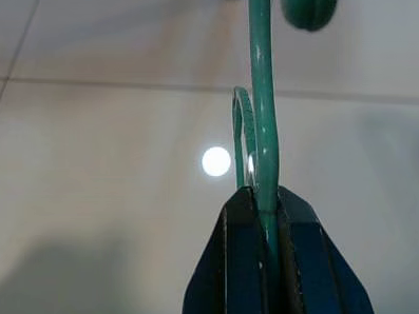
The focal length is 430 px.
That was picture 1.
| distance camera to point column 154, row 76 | 88.4 cm |
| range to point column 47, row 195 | 84.3 cm |
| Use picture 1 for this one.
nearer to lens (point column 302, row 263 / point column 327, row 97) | point column 302, row 263 |
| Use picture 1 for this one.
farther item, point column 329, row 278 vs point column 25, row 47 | point column 25, row 47 |
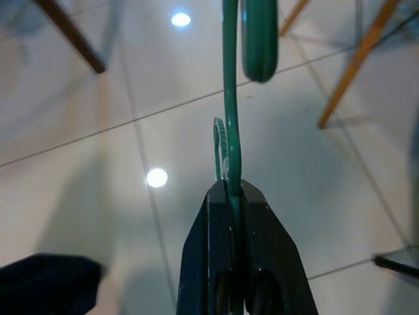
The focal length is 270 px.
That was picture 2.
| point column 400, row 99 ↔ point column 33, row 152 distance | 119.0 cm |
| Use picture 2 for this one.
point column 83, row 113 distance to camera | 86.9 cm |
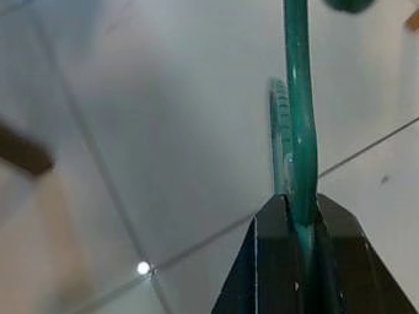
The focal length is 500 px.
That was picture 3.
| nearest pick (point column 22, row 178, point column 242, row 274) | point column 242, row 274 |
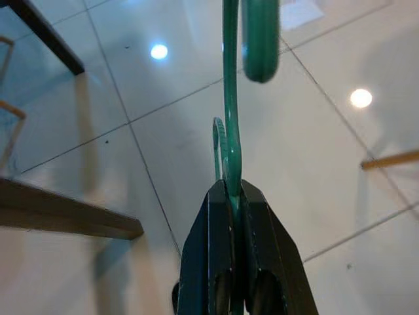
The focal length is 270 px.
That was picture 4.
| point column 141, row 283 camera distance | 62.3 cm |
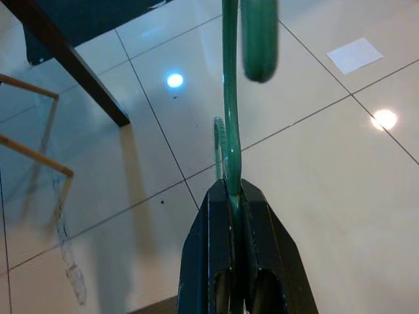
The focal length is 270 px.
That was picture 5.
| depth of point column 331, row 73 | 86.8 cm |
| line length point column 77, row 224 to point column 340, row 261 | 73.9 cm |
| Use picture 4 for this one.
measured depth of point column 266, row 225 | 7.6 cm |
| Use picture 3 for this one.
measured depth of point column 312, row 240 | 8.7 cm |
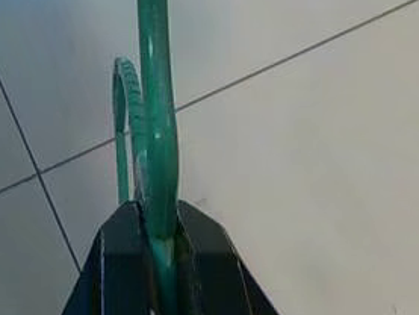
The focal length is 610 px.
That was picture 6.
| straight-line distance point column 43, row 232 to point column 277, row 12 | 42.6 cm |
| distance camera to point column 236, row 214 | 73.1 cm |
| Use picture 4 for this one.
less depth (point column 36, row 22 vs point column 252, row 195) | point column 252, row 195 |
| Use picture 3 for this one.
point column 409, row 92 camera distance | 75.0 cm |
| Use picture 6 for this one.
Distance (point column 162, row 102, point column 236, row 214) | 64.7 cm |
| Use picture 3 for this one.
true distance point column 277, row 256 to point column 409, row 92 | 74.5 cm |
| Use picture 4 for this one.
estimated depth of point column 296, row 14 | 92.0 cm |
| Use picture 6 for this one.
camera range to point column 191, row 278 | 8.0 cm |
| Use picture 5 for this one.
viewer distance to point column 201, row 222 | 7.7 cm |
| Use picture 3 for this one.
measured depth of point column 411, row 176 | 70.3 cm |
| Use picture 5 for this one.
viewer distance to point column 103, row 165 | 85.9 cm |
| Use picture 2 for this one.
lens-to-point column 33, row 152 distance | 84.6 cm |
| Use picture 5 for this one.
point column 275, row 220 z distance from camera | 7.8 cm |
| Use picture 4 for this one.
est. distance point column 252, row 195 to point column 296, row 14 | 102.0 cm |
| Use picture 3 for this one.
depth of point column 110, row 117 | 83.2 cm |
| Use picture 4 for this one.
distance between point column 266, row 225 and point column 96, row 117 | 87.1 cm |
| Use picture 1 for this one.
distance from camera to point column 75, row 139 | 86.8 cm |
